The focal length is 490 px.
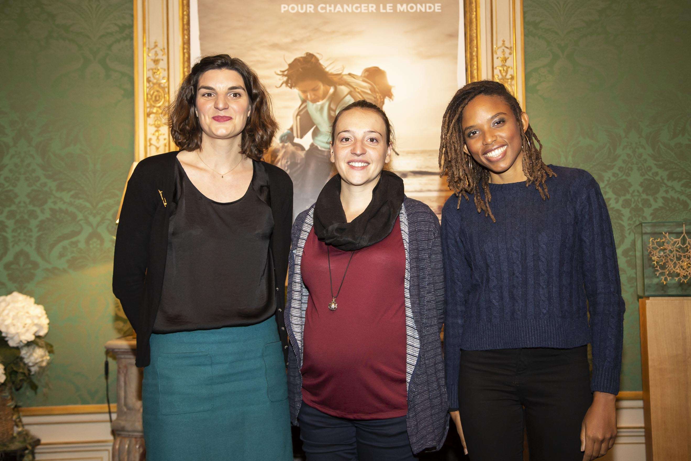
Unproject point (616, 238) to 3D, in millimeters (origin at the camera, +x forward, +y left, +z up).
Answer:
(2871, -1598, -49)

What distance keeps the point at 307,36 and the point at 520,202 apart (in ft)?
6.04

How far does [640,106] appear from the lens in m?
2.90

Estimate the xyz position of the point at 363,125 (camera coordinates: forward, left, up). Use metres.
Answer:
(1.80, -0.07, 0.39)

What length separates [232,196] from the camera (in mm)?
1789

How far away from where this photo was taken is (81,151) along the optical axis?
114 inches

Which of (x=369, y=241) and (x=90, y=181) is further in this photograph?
(x=90, y=181)

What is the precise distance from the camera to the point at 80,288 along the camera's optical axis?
287cm

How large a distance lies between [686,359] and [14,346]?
128 inches

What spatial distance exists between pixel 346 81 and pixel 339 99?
12 centimetres

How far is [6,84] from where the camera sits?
2887mm

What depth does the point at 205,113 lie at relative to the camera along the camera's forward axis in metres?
1.79

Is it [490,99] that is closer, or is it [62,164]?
[490,99]

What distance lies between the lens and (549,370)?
1.49 metres

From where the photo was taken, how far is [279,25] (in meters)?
2.89

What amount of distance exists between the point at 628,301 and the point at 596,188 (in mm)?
1638

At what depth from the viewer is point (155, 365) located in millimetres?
1649

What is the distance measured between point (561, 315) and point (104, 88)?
2737mm

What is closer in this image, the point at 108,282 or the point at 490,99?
the point at 490,99

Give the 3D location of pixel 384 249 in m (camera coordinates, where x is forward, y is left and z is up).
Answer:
(1.70, -0.13, -0.07)

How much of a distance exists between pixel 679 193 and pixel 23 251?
152 inches
